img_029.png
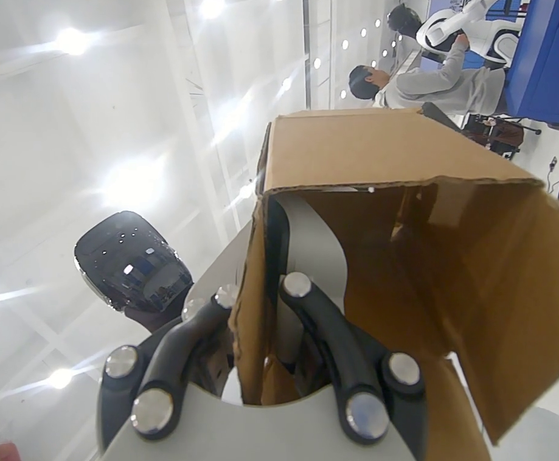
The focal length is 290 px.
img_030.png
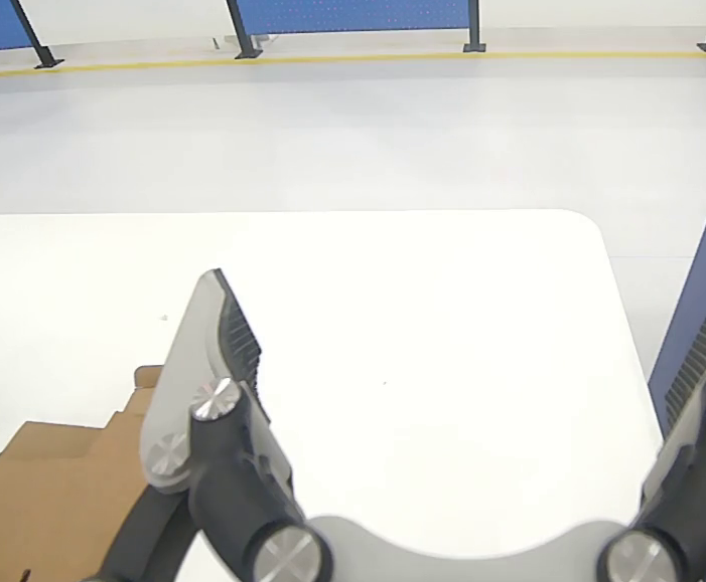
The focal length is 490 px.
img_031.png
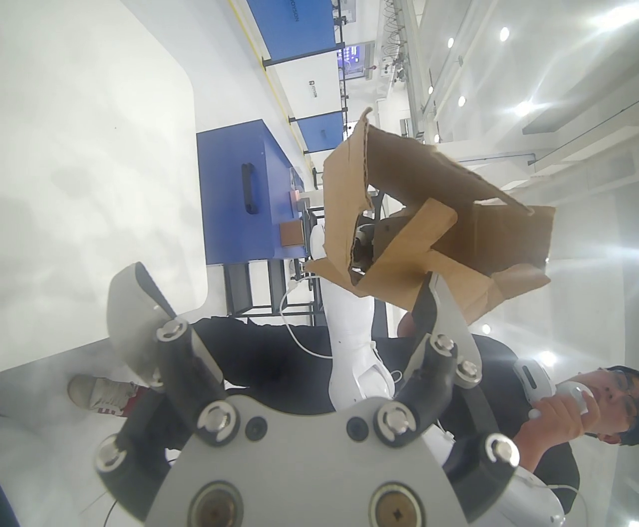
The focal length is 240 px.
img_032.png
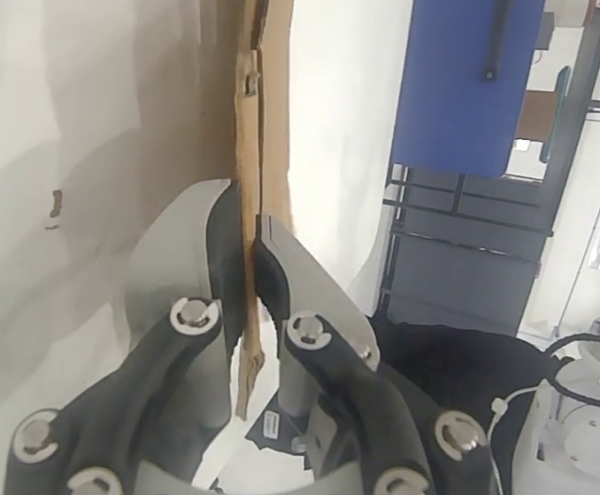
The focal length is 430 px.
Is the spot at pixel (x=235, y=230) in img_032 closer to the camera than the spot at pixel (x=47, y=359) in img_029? yes
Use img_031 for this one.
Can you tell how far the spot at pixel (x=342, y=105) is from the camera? approximately 4.4m
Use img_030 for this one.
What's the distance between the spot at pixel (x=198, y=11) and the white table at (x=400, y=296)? approximately 3.3m
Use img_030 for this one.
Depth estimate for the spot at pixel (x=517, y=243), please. approximately 0.5m
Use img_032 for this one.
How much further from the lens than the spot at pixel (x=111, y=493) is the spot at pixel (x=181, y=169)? approximately 0.1m
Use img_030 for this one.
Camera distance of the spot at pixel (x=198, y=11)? approximately 3.1m
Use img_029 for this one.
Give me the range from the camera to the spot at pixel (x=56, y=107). approximately 2.7m
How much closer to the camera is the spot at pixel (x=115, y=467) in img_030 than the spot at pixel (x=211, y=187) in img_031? 0.3m
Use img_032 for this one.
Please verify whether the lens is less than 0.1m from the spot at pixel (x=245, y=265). no
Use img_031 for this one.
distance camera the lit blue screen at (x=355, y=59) approximately 5.5m
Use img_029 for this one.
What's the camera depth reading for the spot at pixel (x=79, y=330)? approximately 3.3m
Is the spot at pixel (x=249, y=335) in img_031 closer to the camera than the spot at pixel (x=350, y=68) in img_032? no
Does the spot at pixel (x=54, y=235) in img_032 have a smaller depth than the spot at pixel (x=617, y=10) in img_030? yes
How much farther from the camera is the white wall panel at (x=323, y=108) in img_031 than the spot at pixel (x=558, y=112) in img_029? 3.3m
